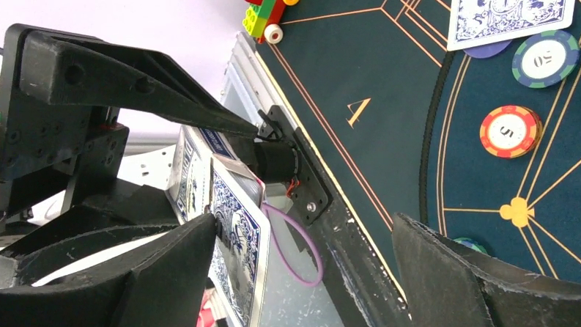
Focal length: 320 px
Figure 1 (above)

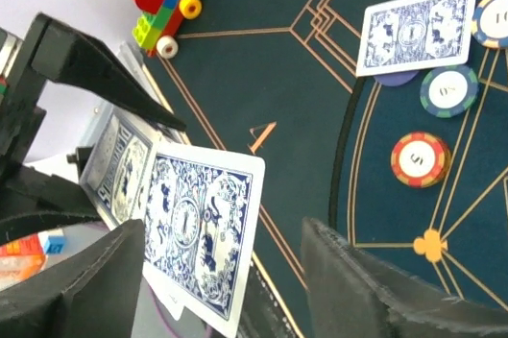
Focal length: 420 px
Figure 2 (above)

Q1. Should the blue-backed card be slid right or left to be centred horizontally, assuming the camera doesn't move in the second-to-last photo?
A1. left

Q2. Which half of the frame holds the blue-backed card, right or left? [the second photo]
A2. left

